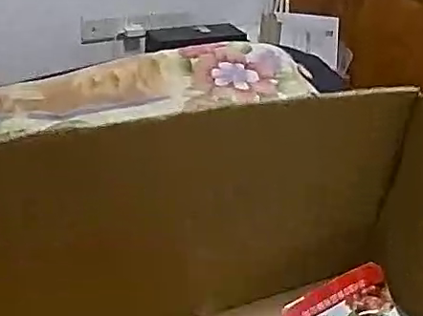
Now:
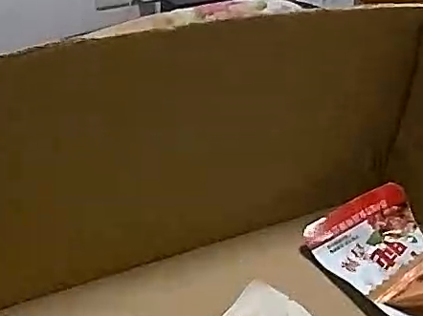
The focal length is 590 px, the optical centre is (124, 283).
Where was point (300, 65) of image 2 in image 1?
[289, 152]
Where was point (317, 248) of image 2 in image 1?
out of view
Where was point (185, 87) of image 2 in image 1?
[173, 175]
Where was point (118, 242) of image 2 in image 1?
out of view
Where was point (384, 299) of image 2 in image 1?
moved
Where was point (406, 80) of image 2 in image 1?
[391, 162]
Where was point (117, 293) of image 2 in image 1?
out of view
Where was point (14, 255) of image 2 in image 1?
out of view
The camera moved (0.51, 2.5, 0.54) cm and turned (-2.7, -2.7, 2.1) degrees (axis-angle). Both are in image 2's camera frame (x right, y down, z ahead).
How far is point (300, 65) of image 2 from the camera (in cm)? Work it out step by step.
Match in image 1: (289, 152)
Lens distortion: too large to triangulate
Depth by eye ≈ 25.6 cm
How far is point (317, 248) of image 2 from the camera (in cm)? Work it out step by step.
Match in image 1: out of view, so can't triangulate
Depth by eye ≈ 30.0 cm
